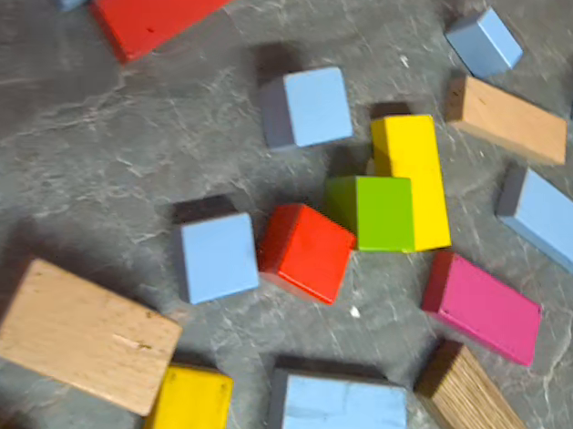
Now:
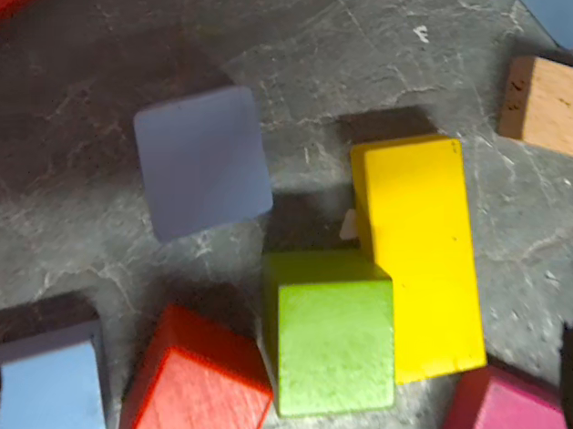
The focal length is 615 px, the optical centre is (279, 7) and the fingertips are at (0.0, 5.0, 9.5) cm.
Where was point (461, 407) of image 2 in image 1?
[437, 277]
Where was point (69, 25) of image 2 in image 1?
[220, 35]
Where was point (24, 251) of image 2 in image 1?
[194, 167]
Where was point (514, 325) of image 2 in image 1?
[459, 234]
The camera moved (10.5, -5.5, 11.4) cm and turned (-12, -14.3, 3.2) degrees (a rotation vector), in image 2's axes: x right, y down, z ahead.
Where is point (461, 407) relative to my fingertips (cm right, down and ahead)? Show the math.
In image 1: (437, 277)
Lens distortion: small
Without the rotation = (437, 277) rotated by (12, 14.3, -3.2) degrees = (611, 139)
Disparity in y = 139 - 407 = -268 px
Pixels from centre = 139 - 7 = 132 px
Depth = (focal length · move down - pixels from centre · move ahead) / disparity = (615 · (-5.5) - 132 · 11.4) / (-268) = (-3382.5 - 1504.8) / (-268) = -4887.3 / (-268) = 18.2 cm
Right of the camera ≈ 5.4 cm
Down from the camera ≈ 11.1 cm
Offset = (right, down, depth) - fingertips = (5.4, 11.1, 18.2) - (0.0, 5.0, 9.5) = (5.4, 6.1, 8.7) cm
Between the fingers? no
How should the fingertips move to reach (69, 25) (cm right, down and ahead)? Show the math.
In image 1: (220, 35)
Lens distortion: small
Without the rotation = (220, 35) rotated by (12, 14.3, -3.2) degrees = (373, -97)
Disparity in x = 373 - 69 = 304 px
Pixels from centre = 373 - 279 = 94 px
Depth = (focal length · move right - pixels from centre · move ahead) / disparity = (615 · 10.5 - 94 · 11.4) / 304 = (6457.5 - 1071.6) / 304 = 5385.9 / 304 = 17.7 cm
Right of the camera = (x - centre x) · depth / focal length = (69 - 279) · 17.7 / 615 = -6.0 cm
Down from the camera = (y - centre y) · depth / focal length = (25 - 7) · 17.7 / 615 = 0.5 cm
Offset = (right, down, depth) - fingertips = (-6.0, 0.5, 17.7) - (0.0, 5.0, 9.5) = (-6.0, -4.5, 8.2) cm
Between the fingers? no
